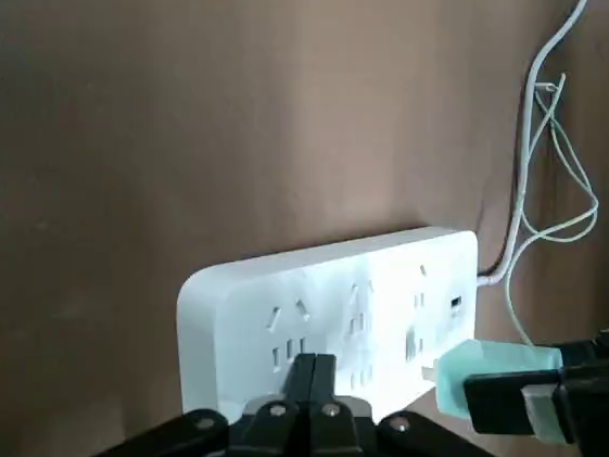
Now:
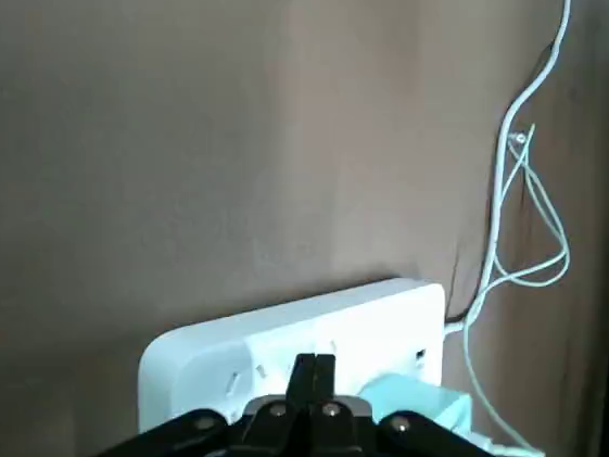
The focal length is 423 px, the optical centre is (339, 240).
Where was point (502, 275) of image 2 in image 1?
[531, 233]
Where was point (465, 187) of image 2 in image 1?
[492, 137]
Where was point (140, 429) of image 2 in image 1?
[180, 368]
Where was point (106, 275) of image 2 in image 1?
[140, 207]
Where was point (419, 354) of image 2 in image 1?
[454, 302]
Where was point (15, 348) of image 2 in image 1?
[54, 279]
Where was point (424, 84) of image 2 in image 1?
[452, 24]
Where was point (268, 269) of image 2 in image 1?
[300, 211]
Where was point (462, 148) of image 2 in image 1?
[490, 96]
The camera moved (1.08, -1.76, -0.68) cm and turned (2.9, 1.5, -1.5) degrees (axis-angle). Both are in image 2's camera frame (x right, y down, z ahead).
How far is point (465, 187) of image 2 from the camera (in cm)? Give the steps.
In image 1: (492, 137)
Lens distortion: small
With the camera's turn undone = (492, 137) rotated by (-2.9, -1.5, 1.5) degrees = (480, 164)
Parallax in y = 164 - 187 = -23 px
Pixels from centre = 164 - 240 = -76 px
Depth = (focal length * move down - pixels from centre * move ahead) / parallax = (423 * (-1.76) - (-76) * (-0.68)) / (-23) = (-744.48 - 51.68) / (-23) = -796.16 / (-23) = 34.6 cm
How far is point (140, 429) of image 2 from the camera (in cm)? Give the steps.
In image 1: (180, 368)
Lens distortion: small
With the camera's turn undone = (180, 368) rotated by (-2.9, -1.5, 1.5) degrees = (161, 389)
Parallax in y = 389 - 429 = -40 px
Pixels from centre = 389 - 240 = 149 px
Depth = (focal length * move down - pixels from centre * move ahead) / parallax = (423 * (-1.76) - 149 * (-0.68)) / (-40) = (-744.48 - (-101.32)) / (-40) = -643.16 / (-40) = 16.1 cm
